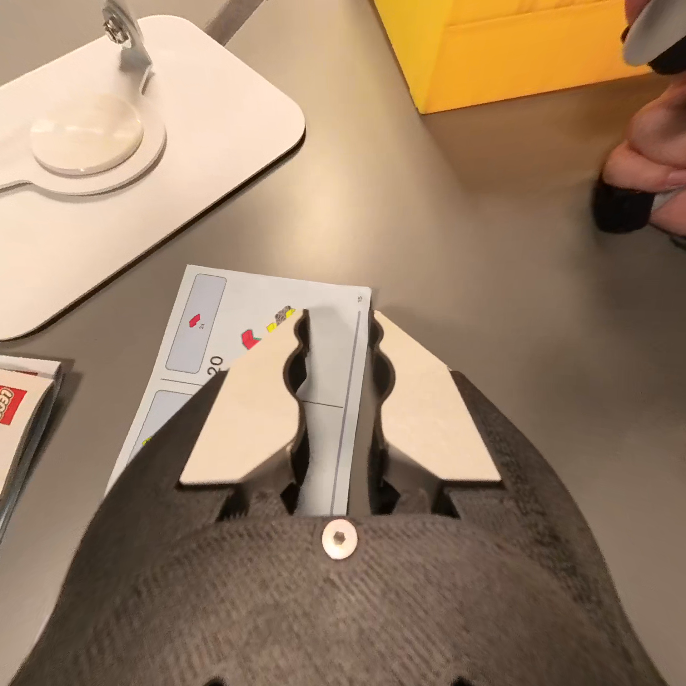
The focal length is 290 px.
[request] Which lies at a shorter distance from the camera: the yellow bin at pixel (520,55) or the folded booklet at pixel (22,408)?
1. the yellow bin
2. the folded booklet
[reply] 2
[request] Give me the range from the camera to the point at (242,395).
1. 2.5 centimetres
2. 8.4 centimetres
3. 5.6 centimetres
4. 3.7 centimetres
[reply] 2
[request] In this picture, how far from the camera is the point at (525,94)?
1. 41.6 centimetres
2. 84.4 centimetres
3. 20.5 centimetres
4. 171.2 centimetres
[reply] 3
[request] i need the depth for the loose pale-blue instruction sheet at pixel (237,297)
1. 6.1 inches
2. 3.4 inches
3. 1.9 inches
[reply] 1
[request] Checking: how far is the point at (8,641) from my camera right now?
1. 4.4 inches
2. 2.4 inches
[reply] 1
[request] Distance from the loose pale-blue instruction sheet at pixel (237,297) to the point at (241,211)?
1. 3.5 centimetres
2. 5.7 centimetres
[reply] 2
